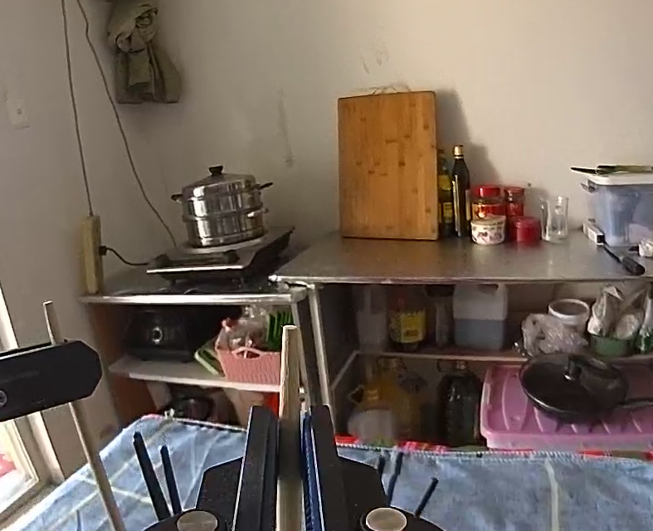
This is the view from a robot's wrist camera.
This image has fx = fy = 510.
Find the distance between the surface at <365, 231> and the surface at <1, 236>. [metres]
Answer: About 1.06 m
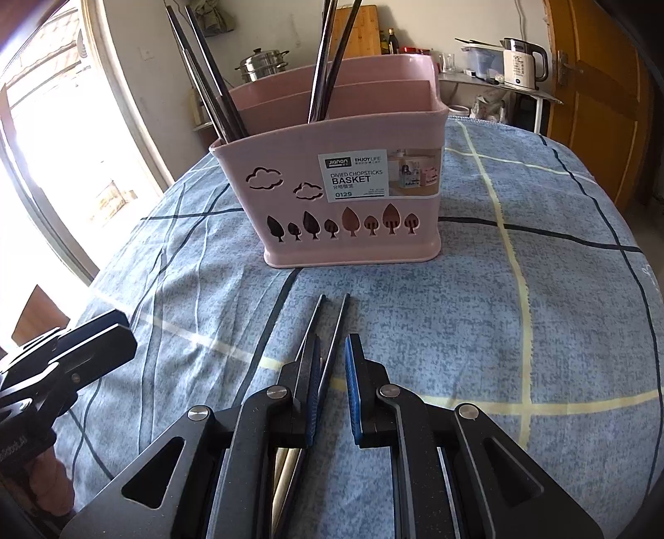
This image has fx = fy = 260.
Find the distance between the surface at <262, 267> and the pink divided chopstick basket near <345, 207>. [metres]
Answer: About 0.09 m
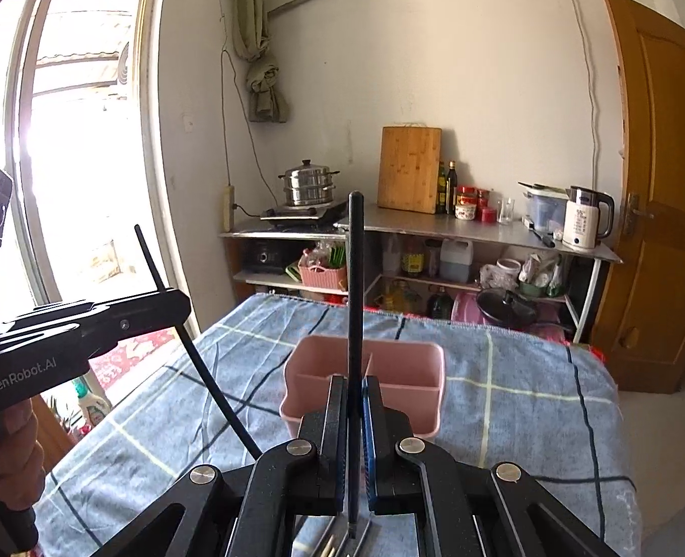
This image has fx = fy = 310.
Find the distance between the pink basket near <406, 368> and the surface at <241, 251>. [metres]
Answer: About 1.48 m
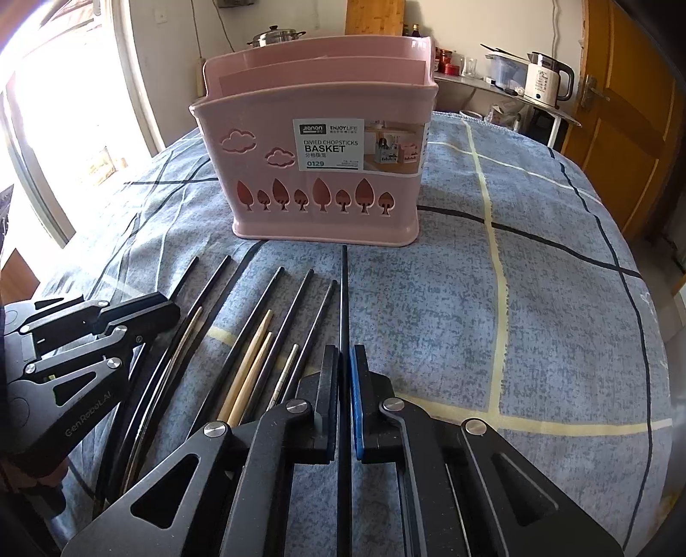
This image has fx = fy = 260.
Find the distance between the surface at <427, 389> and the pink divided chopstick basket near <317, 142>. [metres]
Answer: About 0.14 m
